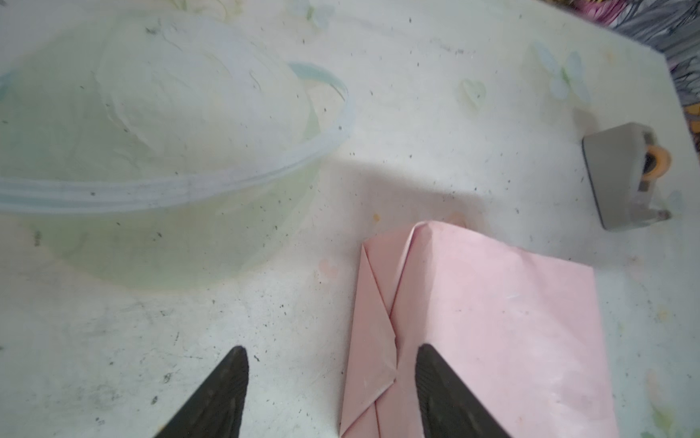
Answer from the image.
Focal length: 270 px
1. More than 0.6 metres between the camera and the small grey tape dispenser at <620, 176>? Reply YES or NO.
NO
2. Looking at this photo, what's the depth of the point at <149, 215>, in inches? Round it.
7
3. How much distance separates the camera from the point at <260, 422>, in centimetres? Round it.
17
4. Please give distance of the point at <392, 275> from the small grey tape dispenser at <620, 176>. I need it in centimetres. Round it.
35
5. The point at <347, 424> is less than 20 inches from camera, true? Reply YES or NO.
YES
